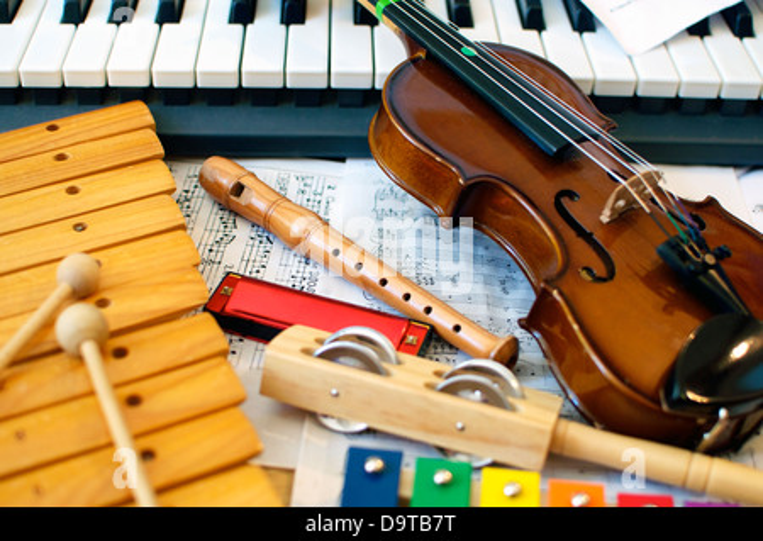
### Distance of the violin bridge from the lens?
approximately 0.606 meters

### What's the white piano key near (609, 65)'s width?
approximately 0.020 meters

### Whats the length of the violin bridge
approximately 0.035 meters

